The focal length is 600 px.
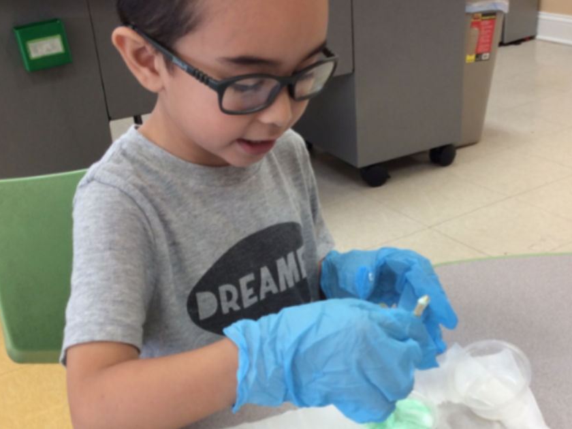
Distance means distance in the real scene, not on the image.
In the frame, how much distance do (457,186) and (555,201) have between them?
0.36 meters

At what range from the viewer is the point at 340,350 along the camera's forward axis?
54 centimetres

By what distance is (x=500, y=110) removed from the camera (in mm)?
3029

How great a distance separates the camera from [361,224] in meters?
2.11

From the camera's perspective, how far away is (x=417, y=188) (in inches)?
91.9

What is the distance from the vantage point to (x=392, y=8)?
209cm

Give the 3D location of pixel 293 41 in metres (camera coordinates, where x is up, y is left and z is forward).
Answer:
(0.17, -0.01, 0.59)

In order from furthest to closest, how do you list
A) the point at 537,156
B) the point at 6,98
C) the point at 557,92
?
the point at 557,92, the point at 537,156, the point at 6,98

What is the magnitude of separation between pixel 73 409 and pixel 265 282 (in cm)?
31

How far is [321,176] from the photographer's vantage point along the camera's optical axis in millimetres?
2520

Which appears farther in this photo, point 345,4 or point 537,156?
point 537,156

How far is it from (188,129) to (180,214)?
115mm

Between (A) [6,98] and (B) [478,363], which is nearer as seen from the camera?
(B) [478,363]

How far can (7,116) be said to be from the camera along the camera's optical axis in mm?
1579

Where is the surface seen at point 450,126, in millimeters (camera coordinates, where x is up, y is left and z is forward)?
(354, -660, 2396)

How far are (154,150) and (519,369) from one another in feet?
1.60

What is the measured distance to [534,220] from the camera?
2.02m

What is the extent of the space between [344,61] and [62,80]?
953 mm

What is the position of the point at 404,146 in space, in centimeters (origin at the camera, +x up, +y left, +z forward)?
(27, -47, 235)

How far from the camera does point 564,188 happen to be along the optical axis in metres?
2.21

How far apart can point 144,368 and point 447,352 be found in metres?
0.34

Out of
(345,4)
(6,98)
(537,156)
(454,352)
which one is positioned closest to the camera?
(454,352)

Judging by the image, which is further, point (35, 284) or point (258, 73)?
point (35, 284)
